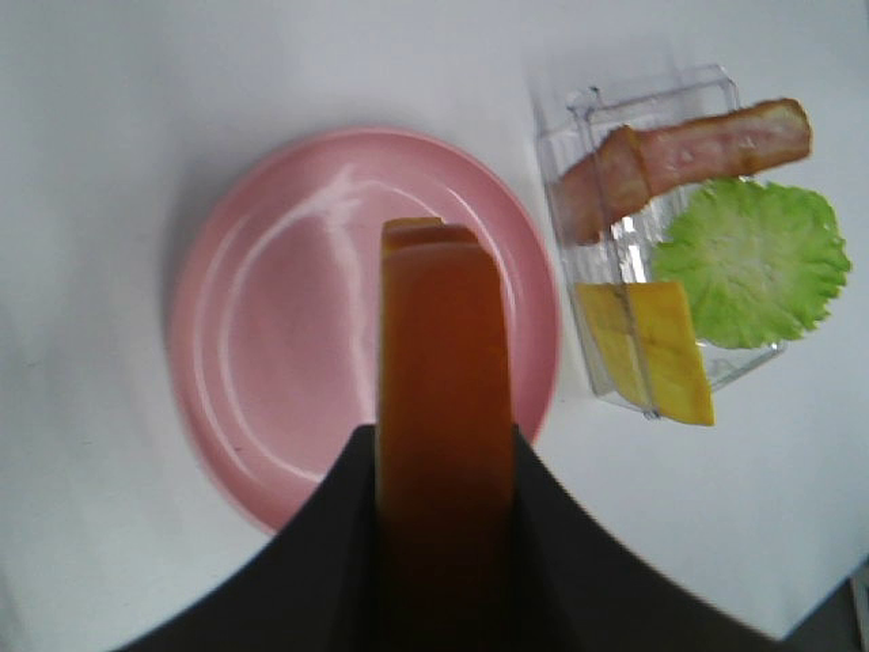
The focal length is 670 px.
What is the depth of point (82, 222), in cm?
29.2
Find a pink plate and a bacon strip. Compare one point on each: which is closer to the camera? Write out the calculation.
Pink plate: pixel (276, 299), depth ≈ 32.4 cm
Bacon strip: pixel (767, 135), depth ≈ 40.6 cm
Depths: 32.4 < 40.6
Answer: pink plate
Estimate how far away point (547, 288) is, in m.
0.384
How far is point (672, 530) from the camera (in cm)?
47.0
